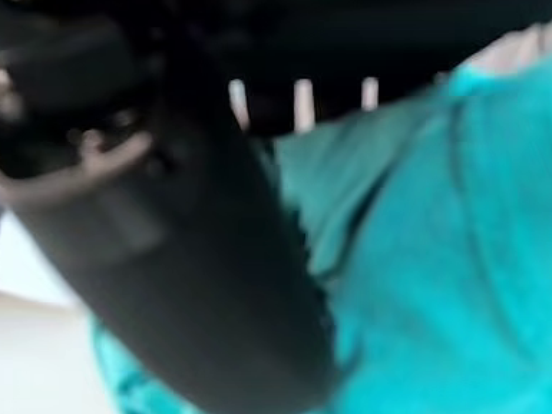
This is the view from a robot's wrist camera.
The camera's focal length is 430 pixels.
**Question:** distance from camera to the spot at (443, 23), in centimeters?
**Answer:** 7.3 centimeters.

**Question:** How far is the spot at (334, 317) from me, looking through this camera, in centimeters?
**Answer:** 10.6 centimeters.

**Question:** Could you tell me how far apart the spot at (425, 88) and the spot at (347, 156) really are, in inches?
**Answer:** 1.2 inches.

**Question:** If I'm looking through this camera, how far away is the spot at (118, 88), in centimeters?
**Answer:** 6.3 centimeters.

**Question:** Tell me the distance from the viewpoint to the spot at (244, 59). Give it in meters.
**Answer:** 0.079 meters.

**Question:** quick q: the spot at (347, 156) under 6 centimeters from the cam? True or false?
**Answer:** False.

